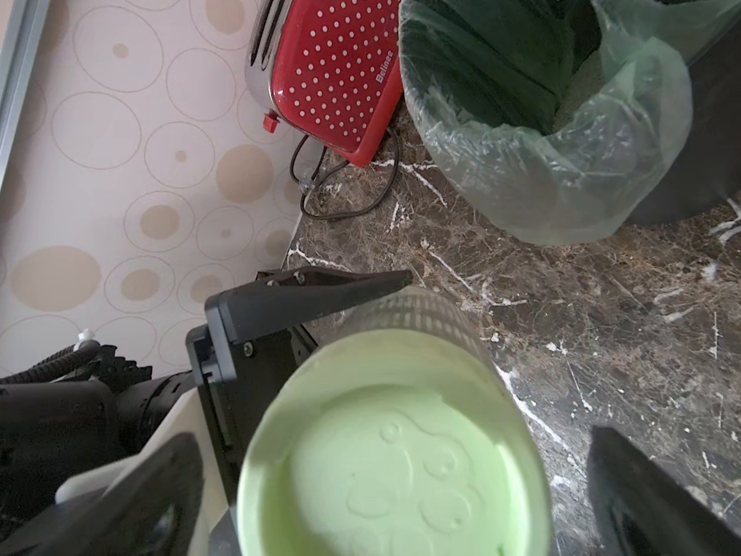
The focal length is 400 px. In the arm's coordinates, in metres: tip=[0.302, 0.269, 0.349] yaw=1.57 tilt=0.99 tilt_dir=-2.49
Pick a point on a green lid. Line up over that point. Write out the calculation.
Green lid: at (394, 475)
Where the gripper would land: (395, 451)
Error right in the picture ≈ -0.001 m
Error up in the picture ≈ -0.005 m
Picture right, in the arm's axes = (cos(yaw), sin(yaw)) = (cos(1.57), sin(1.57)) = (0.001, 1.000)
Picture up, in the arm's axes = (-sin(yaw), cos(yaw)) = (-1.000, 0.001)
Move = error right · picture right + error up · picture up = -0.001 · (0.001, 1.000) + (-0.005) · (-1.000, 0.001) = (0.005, -0.001) m
Target = tip + move = (0.302, 0.269) + (0.005, -0.001) = (0.307, 0.268) m
Distance to move = √(0.005² + (-0.001)²) = 0.005 m
Lined up before the move (within 0.02 m)? 0.005 < 0.02, so yes
